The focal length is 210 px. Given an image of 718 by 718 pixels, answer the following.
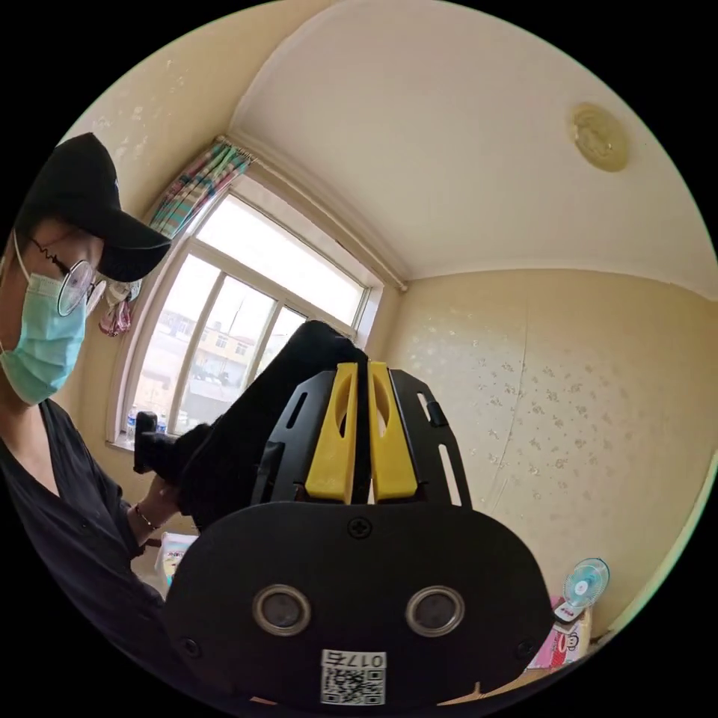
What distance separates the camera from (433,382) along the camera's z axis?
7.422ft

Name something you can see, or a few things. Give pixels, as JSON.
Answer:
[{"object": "pants", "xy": [247, 425]}]
